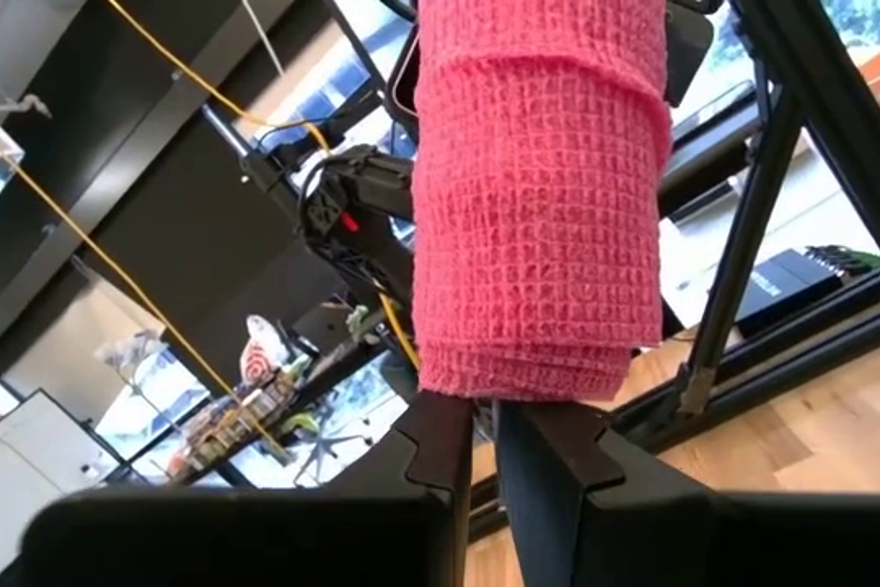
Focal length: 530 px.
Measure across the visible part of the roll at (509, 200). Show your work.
True span ≈ 4.8 cm
Edge pixels: (413, 200), (655, 200)
Apparent span = 655 - 413 = 242 px
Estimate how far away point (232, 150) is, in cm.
335.7
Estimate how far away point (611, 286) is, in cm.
9.6
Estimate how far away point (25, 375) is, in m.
4.052
